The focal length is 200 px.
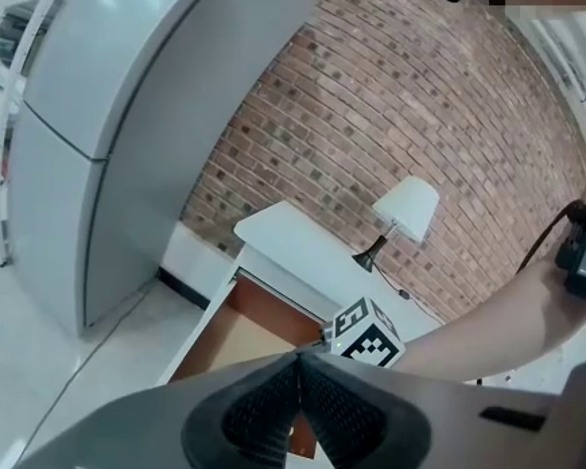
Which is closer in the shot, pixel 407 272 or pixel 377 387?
pixel 377 387

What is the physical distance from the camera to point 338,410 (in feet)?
0.217

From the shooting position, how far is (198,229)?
97.8cm

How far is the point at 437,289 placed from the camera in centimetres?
96.7

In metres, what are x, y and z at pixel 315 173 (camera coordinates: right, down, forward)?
(0.099, -0.269, 0.878)

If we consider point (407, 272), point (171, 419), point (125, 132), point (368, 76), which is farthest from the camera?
point (407, 272)

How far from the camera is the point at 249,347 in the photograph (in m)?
0.443

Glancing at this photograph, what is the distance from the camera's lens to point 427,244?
35.94 inches

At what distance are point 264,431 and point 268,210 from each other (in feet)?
1.721

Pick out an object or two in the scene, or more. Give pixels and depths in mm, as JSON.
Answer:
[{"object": "drawer", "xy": [241, 333], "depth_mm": 459}, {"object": "brick wall", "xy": [400, 85], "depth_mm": 748}, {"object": "white lamp", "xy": [408, 210], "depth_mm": 608}]

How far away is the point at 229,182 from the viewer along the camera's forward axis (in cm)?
91.2

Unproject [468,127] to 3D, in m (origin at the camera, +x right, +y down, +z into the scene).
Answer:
(0.837, -0.536, 0.754)

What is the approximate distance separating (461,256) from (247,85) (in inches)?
51.15

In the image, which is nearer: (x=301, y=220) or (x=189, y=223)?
(x=301, y=220)

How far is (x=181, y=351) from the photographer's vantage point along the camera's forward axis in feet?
0.897

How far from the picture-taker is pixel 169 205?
0.754 metres

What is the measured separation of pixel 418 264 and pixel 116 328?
1.433 meters

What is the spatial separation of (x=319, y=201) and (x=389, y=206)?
13.28 inches
